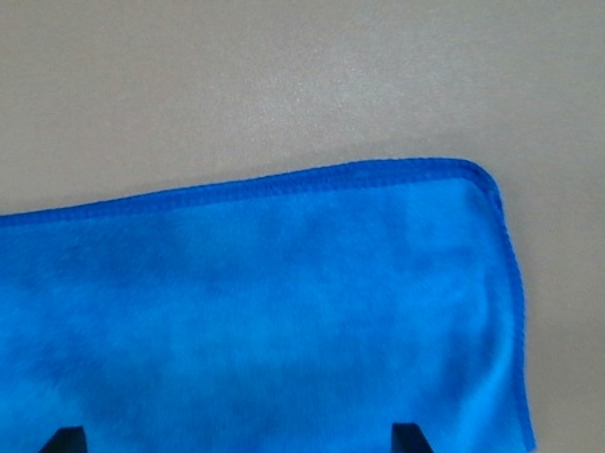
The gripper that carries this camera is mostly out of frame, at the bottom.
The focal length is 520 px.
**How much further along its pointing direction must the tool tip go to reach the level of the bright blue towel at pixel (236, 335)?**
Estimated 7.6 cm.

